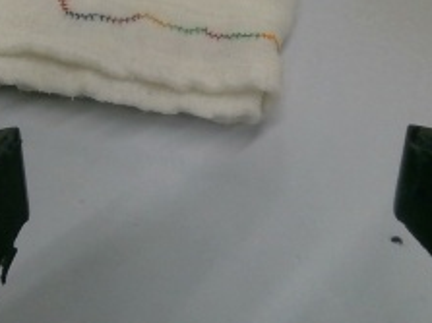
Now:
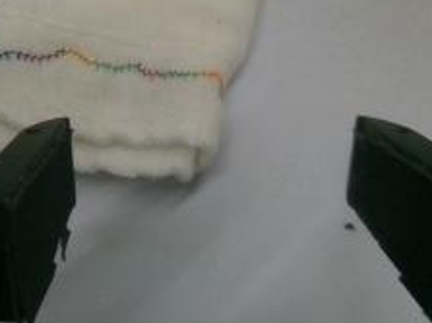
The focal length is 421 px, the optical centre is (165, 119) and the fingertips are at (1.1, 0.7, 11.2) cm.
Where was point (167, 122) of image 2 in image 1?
[236, 72]
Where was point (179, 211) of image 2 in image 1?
[247, 153]
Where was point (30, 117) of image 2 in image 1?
[118, 66]
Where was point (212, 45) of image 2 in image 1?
[266, 15]
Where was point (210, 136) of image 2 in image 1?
[276, 83]
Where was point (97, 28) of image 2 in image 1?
out of view
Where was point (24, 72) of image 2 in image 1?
[108, 31]
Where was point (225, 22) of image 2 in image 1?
out of view
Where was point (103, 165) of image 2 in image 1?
[184, 107]
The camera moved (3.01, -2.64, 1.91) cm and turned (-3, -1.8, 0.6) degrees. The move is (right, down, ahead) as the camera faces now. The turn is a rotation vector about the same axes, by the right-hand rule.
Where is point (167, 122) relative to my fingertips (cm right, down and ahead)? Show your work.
Same point in image 1: (236, 72)
Lens distortion: small
With the camera's turn undone = (236, 72) rotated by (3, 1.8, -0.6) degrees = (250, 48)
Disparity in x = 250 − 167 = 83 px
Pixels from centre = 250 − 165 = 85 px
Depth = (focal length × move right − pixels from centre × move ahead) / disparity = (421 × 3.01 − 85 × 1.91) / 83 = (1267.21 − 162.35) / 83 = 1104.86 / 83 = 13.3 cm
Right of the camera = (x − centre x) × depth / focal length = (167 − 165) × 13.3 / 421 = 0.1 cm
Down from the camera = (y − centre y) × depth / focal length = (122 − 119) × 13.3 / 421 = 0.1 cm
Offset = (right, down, depth) − fingertips = (0.1, 0.1, 13.3) − (1.1, 0.7, 11.2) = (-1.0, -0.6, 2.1) cm
Is that point where the fingertips would close? no
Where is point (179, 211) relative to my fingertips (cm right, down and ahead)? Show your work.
Same point in image 1: (247, 153)
Lens distortion: small
With the camera's turn undone = (247, 153) rotated by (3, 1.8, -0.6) degrees = (261, 130)
Disparity in x = 261 − 179 = 82 px
Pixels from centre = 261 − 165 = 96 px
Depth = (focal length × move right − pixels from centre × move ahead) / disparity = (421 × 3.01 − 96 × 1.91) / 82 = (1267.21 − 183.36) / 82 = 1083.85 / 82 = 13.2 cm
Right of the camera = (x − centre x) × depth / focal length = (179 − 165) × 13.2 / 421 = 0.4 cm
Down from the camera = (y − centre y) × depth / focal length = (211 − 119) × 13.2 / 421 = 2.9 cm
Offset = (right, down, depth) − fingertips = (0.4, 2.9, 13.2) − (1.1, 0.7, 11.2) = (-0.7, 2.2, 2.0) cm
Is that point where the fingertips would close? no
